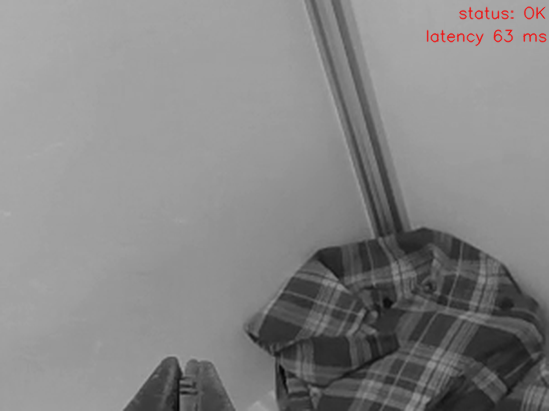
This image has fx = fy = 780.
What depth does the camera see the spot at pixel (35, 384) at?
0.729 m

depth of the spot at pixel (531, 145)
0.661 m

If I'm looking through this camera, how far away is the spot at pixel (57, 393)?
0.745 m

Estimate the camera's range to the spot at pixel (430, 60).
0.711 m

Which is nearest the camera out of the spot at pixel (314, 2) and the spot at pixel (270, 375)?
The spot at pixel (314, 2)

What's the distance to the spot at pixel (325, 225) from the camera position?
0.865 m

